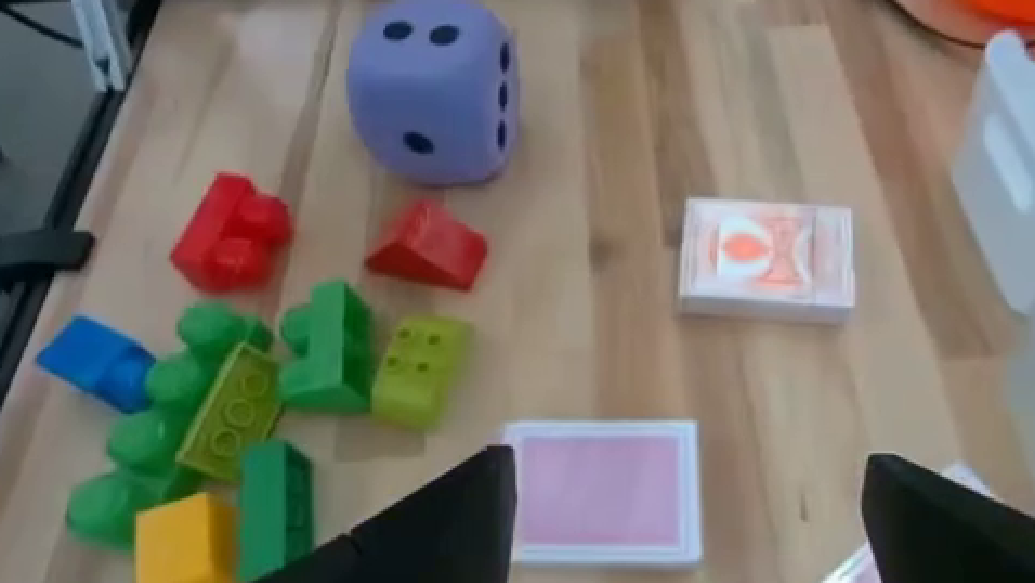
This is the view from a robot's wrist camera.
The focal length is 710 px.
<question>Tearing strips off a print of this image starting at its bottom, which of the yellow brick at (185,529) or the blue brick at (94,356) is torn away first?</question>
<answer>the yellow brick</answer>
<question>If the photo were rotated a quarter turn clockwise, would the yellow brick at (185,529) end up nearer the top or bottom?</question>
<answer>top</answer>
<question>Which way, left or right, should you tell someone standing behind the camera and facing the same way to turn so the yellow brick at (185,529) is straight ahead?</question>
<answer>left</answer>
